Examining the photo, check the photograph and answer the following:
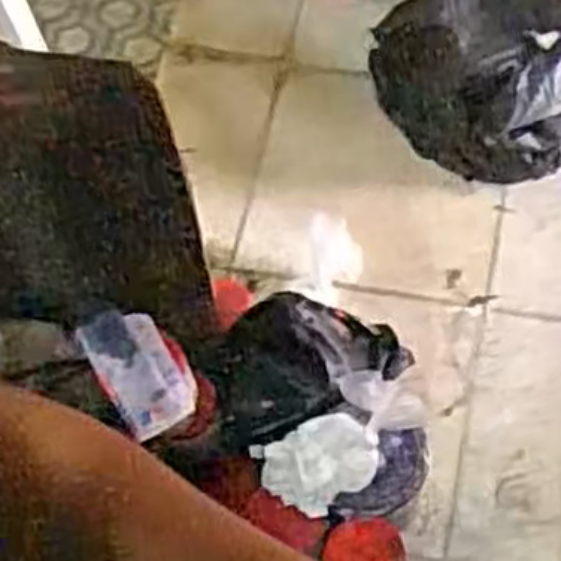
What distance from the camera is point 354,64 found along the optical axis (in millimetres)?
1806

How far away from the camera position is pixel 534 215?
66.11 inches

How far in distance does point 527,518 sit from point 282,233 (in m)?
0.57

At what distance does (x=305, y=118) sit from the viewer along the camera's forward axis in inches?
73.02

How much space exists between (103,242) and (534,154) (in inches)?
28.17

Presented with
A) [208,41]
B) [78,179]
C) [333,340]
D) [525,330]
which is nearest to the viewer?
[78,179]

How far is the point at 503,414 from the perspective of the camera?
155.9cm

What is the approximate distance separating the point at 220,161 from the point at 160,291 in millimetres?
623

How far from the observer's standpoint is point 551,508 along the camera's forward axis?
1.49 meters

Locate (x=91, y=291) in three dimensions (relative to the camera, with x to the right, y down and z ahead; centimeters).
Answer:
(-22.5, 1.6, 133.3)

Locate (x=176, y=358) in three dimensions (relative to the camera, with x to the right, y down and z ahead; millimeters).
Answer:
(-127, 99, 1353)

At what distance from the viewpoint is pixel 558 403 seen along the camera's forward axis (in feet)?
5.07

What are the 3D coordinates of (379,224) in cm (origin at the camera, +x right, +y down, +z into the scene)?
(15.8, -8.7, 169.5)

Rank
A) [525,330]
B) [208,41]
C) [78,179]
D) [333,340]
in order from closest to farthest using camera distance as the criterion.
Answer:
[78,179] → [333,340] → [525,330] → [208,41]

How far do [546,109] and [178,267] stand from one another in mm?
629

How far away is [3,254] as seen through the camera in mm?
1307

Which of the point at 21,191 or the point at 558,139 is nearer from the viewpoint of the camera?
the point at 21,191

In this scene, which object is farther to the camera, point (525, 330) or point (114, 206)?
point (525, 330)

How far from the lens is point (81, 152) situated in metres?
1.22

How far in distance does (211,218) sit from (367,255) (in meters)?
0.25

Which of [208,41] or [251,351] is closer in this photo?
[251,351]

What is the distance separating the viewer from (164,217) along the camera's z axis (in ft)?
4.17

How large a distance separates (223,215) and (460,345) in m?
0.42
